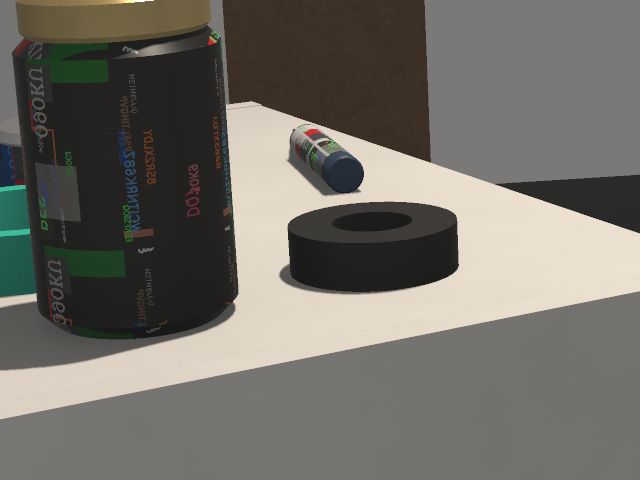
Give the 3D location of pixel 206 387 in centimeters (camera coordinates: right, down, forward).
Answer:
(-3.7, 4.8, 54.6)

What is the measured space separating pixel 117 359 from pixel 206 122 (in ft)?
0.288

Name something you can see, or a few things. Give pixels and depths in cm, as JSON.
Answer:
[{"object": "jar", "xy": [125, 165], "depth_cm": 57.0}]

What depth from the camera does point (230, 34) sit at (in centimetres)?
350.7

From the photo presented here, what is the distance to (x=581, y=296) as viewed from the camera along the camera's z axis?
610 millimetres

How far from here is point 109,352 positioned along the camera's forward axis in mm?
579

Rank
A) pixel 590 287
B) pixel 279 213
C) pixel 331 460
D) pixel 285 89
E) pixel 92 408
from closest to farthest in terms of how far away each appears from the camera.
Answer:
1. pixel 92 408
2. pixel 331 460
3. pixel 590 287
4. pixel 279 213
5. pixel 285 89

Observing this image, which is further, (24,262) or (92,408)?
(24,262)

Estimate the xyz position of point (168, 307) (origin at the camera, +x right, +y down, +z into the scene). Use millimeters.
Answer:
(-53, 24, 586)

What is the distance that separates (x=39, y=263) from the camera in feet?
1.961

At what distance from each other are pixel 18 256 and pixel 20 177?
155 mm

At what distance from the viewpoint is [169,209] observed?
1.898ft

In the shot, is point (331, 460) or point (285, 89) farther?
point (285, 89)

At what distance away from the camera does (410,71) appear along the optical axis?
11.625ft

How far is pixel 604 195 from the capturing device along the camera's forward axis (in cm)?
523.3

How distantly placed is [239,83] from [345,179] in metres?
2.763

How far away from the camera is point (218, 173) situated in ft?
1.947

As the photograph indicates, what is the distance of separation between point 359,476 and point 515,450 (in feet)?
0.205
